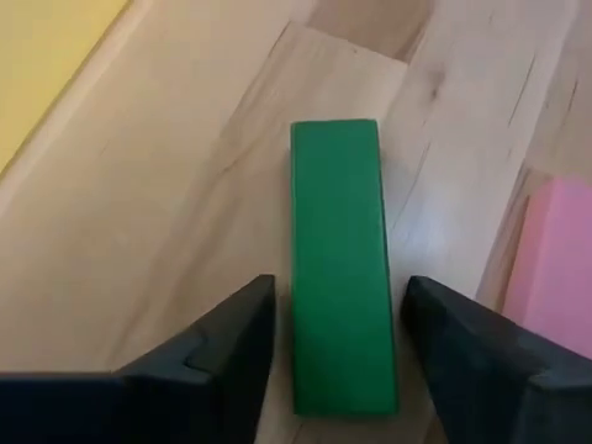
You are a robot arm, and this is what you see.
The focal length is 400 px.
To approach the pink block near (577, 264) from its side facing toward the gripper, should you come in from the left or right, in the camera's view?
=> Left
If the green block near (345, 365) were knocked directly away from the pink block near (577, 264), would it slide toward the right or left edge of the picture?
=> Left
